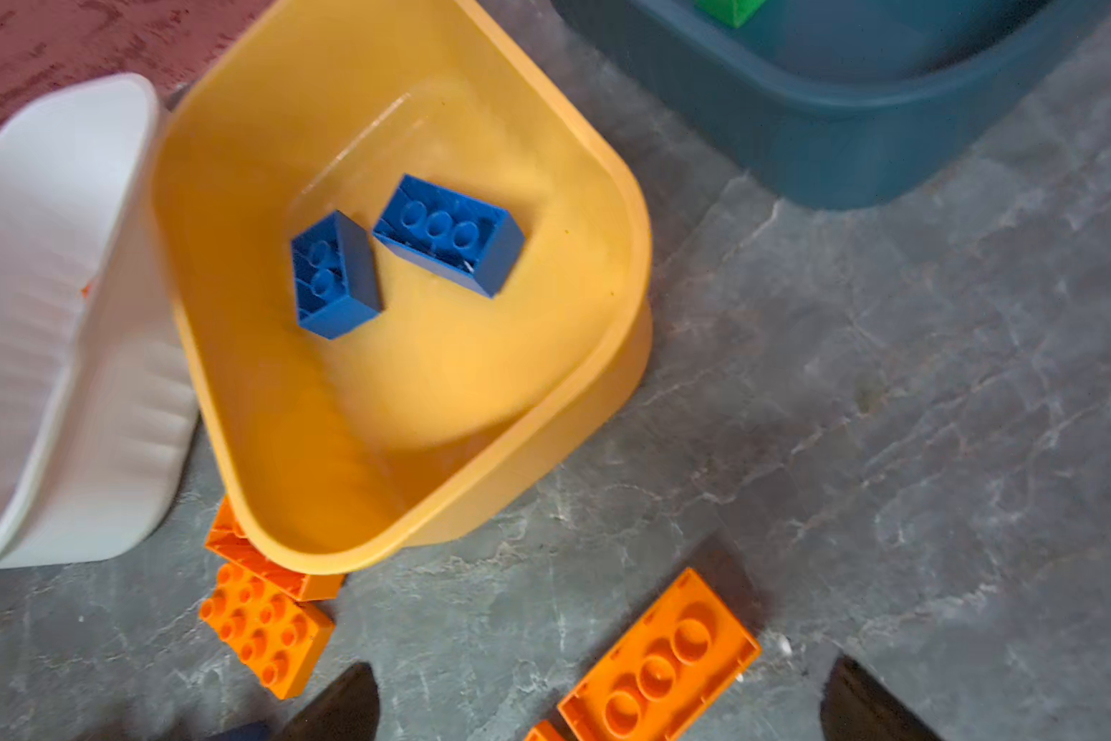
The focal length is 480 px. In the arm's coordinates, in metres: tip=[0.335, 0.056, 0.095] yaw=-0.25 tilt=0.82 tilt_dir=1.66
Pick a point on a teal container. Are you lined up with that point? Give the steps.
Teal container: pixel (843, 94)
Where the gripper would land, going straight down: (663, 643)
Error right in the image ≈ 0.066 m
Error up in the image ≈ 0.134 m
Image right, in the arm's axes = (cos(yaw), sin(yaw)) = (cos(-0.25), sin(-0.25)) = (0.969, -0.247)
Image up, in the arm's axes = (-sin(yaw), cos(yaw)) = (0.247, 0.969)
Move = error right × image right + error up × image up = 0.066 × (0.969, -0.247) + 0.134 × (0.247, 0.969) = (0.097, 0.114) m
Target = tip + move = (0.335, 0.056) + (0.097, 0.114) = (0.432, 0.170) m
Distance to move = √(0.097² + 0.114²) = 0.150 m
Lined up (within 0.02 m)? 0.150 ≥ 0.02, so no
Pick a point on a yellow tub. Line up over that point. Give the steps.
Yellow tub: pixel (380, 434)
Where the gripper would land, going straight down: (663, 643)
Error right in the image ≈ -0.130 m
Error up in the image ≈ 0.079 m
Image right, in the arm's axes = (cos(yaw), sin(yaw)) = (cos(-0.25), sin(-0.25)) = (0.969, -0.247)
Image up, in the arm's axes = (-sin(yaw), cos(yaw)) = (0.247, 0.969)
Move = error right × image right + error up × image up = -0.130 × (0.969, -0.247) + 0.079 × (0.247, 0.969) = (-0.106, 0.109) m
Target = tip + move = (0.335, 0.056) + (-0.106, 0.109) = (0.229, 0.165) m
Distance to move = √((-0.106)² + 0.109²) = 0.152 m
Lined up before the move (within 0.02 m)? 0.152 ≥ 0.02, so no
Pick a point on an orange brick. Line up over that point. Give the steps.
Orange brick: pixel (685, 649)
Where the gripper would land, going straight down: (663, 643)
Error right in the image ≈ 0.007 m
Error up in the image ≈ -0.001 m
Image right, in the arm's axes = (cos(yaw), sin(yaw)) = (cos(-0.25), sin(-0.25)) = (0.969, -0.247)
Image up, in the arm's axes = (-sin(yaw), cos(yaw)) = (0.247, 0.969)
Move = error right × image right + error up × image up = 0.007 × (0.969, -0.247) + (-0.001) × (0.247, 0.969) = (0.007, -0.003) m
Target = tip + move = (0.335, 0.056) + (0.007, -0.003) = (0.342, 0.053) m
Distance to move = √(0.007² + (-0.003)²) = 0.008 m
Lined up before the move (within 0.02 m)? 0.008 < 0.02, so yes
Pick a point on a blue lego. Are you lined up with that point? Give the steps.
Blue lego: pixel (447, 231)
Where the gripper would land, going straight down: (663, 643)
Error right in the image ≈ -0.084 m
Error up in the image ≈ 0.156 m
Image right, in the arm's axes = (cos(yaw), sin(yaw)) = (cos(-0.25), sin(-0.25)) = (0.969, -0.247)
Image up, in the arm's axes = (-sin(yaw), cos(yaw)) = (0.247, 0.969)
Move = error right × image right + error up × image up = -0.084 × (0.969, -0.247) + 0.156 × (0.247, 0.969) = (-0.043, 0.172) m
Target = tip + move = (0.335, 0.056) + (-0.043, 0.172) = (0.292, 0.228) m
Distance to move = √((-0.043)² + 0.172²) = 0.177 m
Lined up (within 0.02 m)? 0.177 ≥ 0.02, so no
